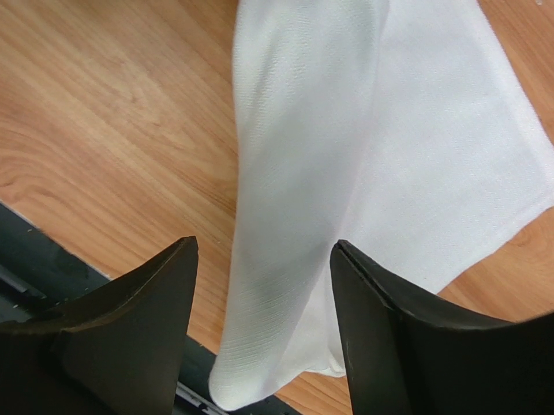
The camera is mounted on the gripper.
**Question:** Give me the range from the camera to the spot at 175,364.
1. 24.6cm
2. 5.5cm
3. 11.6cm
4. 2.6cm
**Answer:** 3. 11.6cm

**Question:** Compare the depth of the spot at 60,299 and the spot at 116,133. Which is farther?
1. the spot at 116,133
2. the spot at 60,299
**Answer:** 2. the spot at 60,299

**Question:** Tell me the distance from the viewpoint to the spot at 174,42.
1. 10.2cm
2. 17.0cm
**Answer:** 2. 17.0cm

